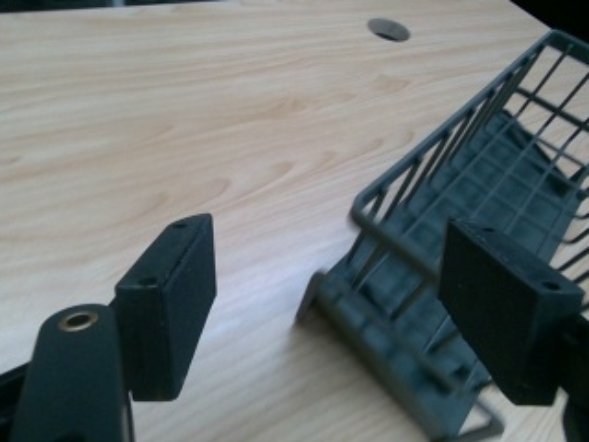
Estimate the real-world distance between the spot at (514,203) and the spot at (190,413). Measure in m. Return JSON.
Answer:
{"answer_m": 0.262}
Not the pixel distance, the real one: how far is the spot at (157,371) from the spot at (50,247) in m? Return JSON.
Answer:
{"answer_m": 0.187}
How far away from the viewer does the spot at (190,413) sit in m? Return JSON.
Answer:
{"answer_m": 0.185}
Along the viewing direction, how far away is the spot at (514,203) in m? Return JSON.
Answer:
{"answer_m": 0.298}
